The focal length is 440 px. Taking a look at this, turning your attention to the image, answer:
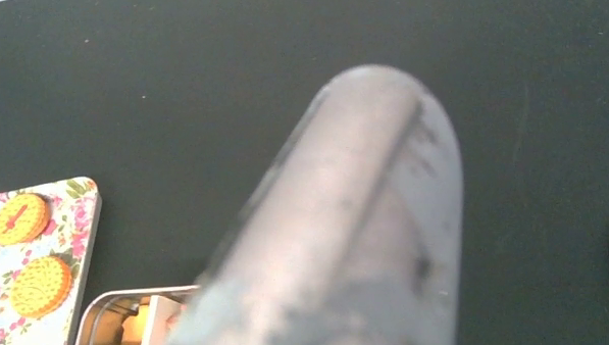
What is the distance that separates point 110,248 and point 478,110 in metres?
0.32

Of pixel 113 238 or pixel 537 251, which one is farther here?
pixel 113 238

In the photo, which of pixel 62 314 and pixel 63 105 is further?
pixel 63 105

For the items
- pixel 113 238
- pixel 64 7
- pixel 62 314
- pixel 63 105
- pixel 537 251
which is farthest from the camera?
pixel 64 7

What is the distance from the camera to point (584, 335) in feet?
0.82

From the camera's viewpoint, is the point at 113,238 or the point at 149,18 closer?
the point at 113,238

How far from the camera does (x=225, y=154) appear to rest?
388 millimetres

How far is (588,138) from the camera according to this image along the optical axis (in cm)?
30.5

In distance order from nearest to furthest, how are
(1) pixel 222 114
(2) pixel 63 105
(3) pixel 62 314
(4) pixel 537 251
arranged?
(4) pixel 537 251 < (3) pixel 62 314 < (1) pixel 222 114 < (2) pixel 63 105

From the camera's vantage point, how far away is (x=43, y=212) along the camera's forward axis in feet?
1.30

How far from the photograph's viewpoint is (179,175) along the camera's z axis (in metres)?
0.39

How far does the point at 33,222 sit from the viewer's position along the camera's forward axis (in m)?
0.39

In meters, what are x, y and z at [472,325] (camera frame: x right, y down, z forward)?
(0.104, 0.094, 0.268)

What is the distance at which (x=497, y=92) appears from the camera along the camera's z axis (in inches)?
13.53

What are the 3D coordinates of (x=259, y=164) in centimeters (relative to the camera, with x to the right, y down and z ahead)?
(-3.7, -0.7, 37.3)

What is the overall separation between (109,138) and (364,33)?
10.57 inches

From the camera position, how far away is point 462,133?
13.19 inches

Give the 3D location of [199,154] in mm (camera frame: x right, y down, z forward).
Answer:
(-93, -16, 397)

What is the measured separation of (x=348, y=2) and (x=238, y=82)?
138mm

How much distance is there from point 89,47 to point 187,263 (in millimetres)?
329

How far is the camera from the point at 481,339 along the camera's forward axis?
0.864 feet

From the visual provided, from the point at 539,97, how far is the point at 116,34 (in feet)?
1.51

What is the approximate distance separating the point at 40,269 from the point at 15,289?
2.3cm
